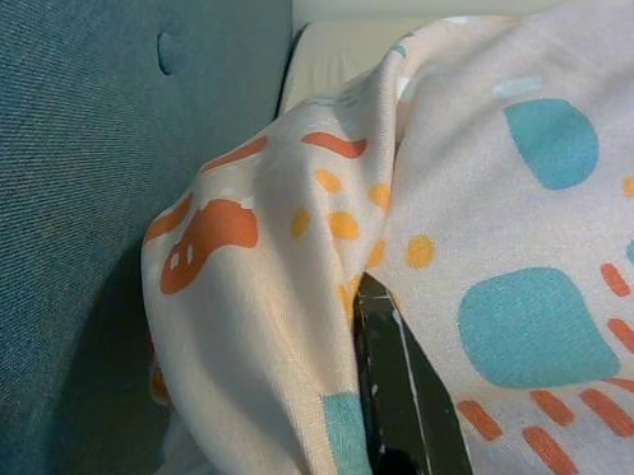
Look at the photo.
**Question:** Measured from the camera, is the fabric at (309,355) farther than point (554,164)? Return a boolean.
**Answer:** false

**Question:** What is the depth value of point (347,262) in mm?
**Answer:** about 99 mm

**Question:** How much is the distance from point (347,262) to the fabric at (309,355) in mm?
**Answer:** about 26 mm

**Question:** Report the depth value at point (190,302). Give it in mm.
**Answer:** about 91 mm

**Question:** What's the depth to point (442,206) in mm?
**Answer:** about 124 mm

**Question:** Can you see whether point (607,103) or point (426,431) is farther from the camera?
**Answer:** point (607,103)

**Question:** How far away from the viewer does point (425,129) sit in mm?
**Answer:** about 134 mm

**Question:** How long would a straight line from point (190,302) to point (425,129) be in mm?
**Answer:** about 76 mm

